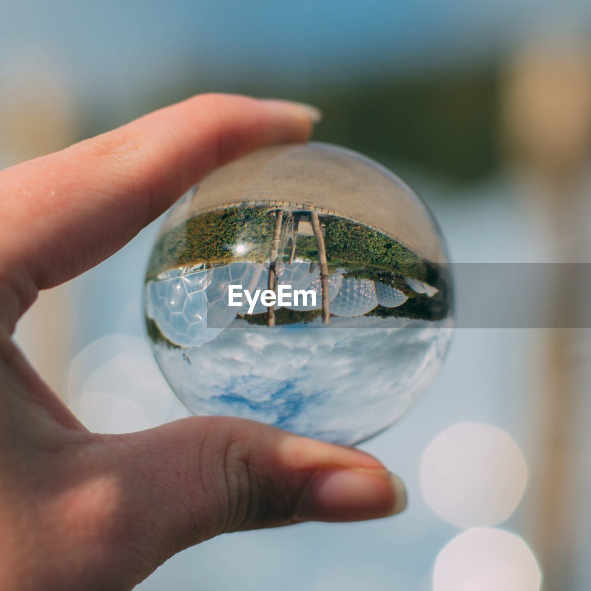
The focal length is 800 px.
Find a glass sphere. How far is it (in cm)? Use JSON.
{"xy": [301, 294], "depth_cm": 14.8}
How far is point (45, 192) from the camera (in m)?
0.144
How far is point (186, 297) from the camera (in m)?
0.156
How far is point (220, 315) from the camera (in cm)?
15.1
